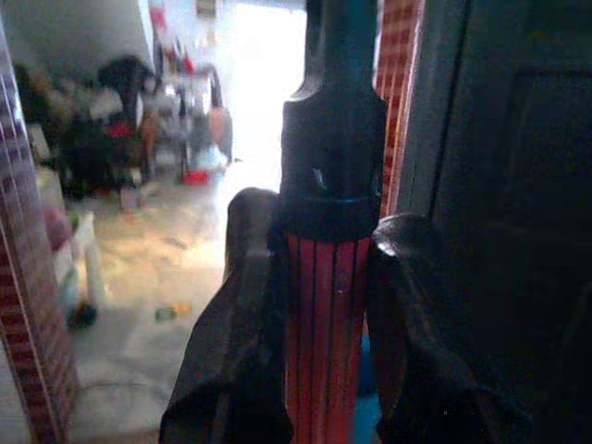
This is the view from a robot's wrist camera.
Q: What's the depth of the point at (426, 65) in this frame, in cm?
A: about 81.9 cm
Q: Let me know the depth of the point at (6, 62). (Unit: cm)
A: about 76.3 cm
Q: How far would I have to move to get from the point at (320, 240) to the point at (413, 319) in a straight line, in cm?
A: about 2.6 cm
